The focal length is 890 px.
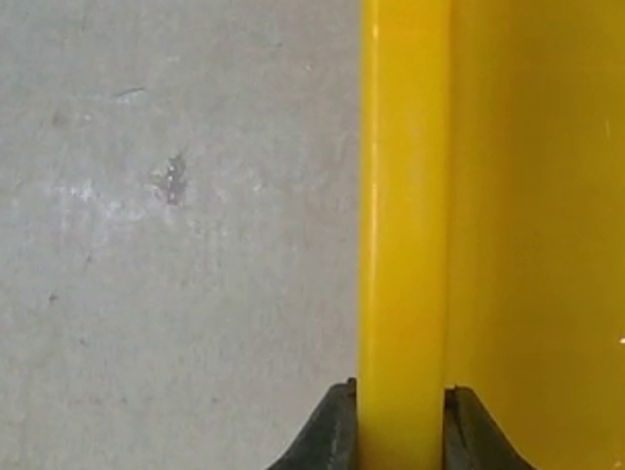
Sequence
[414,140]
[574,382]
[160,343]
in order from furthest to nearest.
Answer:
[160,343] > [574,382] > [414,140]

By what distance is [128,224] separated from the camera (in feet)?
0.648

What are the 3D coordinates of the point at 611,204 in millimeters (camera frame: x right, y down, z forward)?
(58, -6, 168)

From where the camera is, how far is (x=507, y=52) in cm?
17.0

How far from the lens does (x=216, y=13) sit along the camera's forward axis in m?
0.189

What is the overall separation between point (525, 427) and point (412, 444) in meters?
0.070

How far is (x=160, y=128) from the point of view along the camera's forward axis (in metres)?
0.194

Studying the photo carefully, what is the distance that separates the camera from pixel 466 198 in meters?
0.174

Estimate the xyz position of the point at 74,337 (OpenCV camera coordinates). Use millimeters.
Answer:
(-52, 23, 203)

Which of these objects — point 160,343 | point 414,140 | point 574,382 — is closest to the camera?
point 414,140

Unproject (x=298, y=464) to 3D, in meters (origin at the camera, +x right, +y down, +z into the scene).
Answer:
(-0.002, 0.029, 0.111)

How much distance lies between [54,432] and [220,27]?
9.7cm

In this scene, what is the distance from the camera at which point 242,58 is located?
7.41 inches

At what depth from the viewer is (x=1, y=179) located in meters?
0.203

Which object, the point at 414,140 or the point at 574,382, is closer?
the point at 414,140

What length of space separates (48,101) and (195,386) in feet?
0.226

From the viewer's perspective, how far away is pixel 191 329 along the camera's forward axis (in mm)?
197

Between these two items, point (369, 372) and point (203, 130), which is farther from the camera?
point (203, 130)

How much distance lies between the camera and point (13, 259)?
204mm

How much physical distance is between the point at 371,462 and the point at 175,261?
9.3 cm
